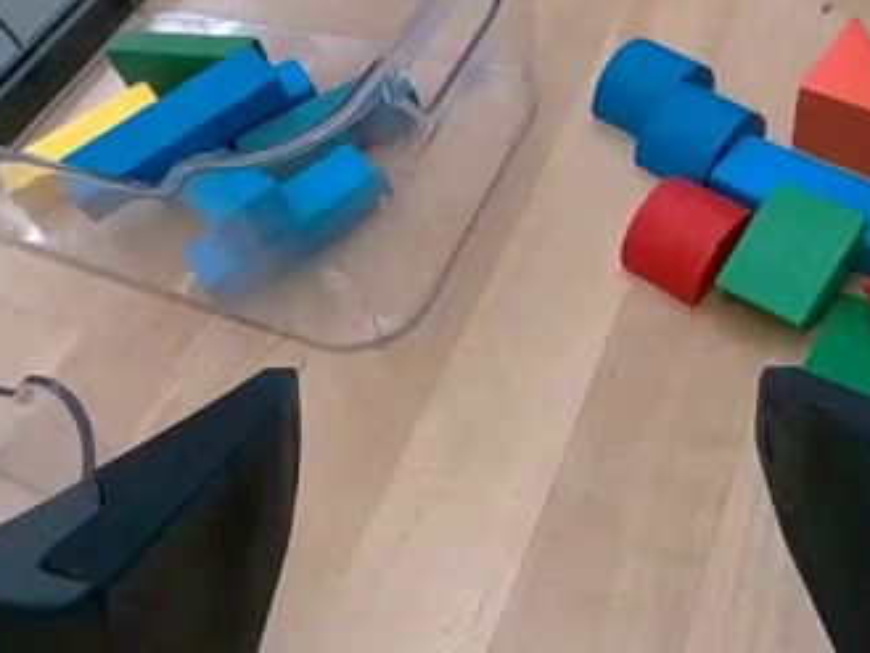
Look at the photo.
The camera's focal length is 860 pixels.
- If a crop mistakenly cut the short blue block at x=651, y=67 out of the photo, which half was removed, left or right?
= right
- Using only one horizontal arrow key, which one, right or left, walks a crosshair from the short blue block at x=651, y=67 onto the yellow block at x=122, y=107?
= left
